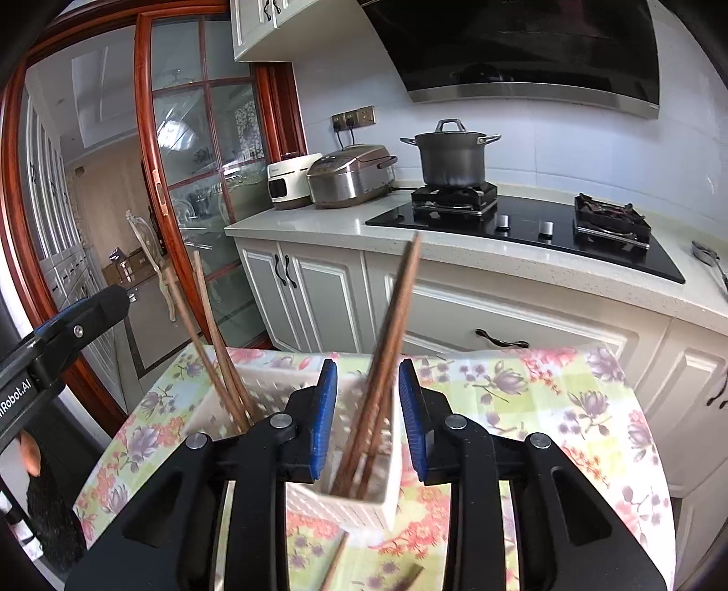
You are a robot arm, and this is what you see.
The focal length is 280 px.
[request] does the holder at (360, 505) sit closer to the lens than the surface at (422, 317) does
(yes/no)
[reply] yes
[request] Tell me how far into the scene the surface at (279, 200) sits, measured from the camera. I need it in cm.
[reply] Around 113.7 cm.
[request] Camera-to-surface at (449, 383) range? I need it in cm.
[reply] Looks like 35.5 cm.
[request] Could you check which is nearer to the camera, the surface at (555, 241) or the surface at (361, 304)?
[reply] The surface at (555, 241) is nearer.
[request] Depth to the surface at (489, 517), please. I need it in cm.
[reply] About 4.2 cm.
